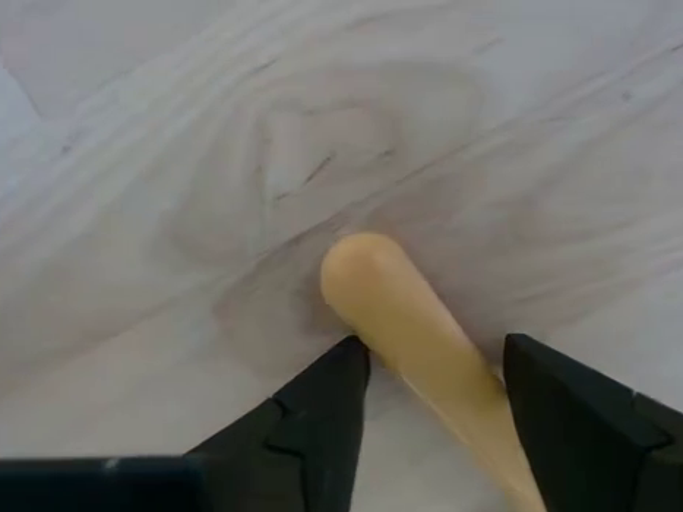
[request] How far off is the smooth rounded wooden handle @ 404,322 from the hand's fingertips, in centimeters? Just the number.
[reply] 1.1
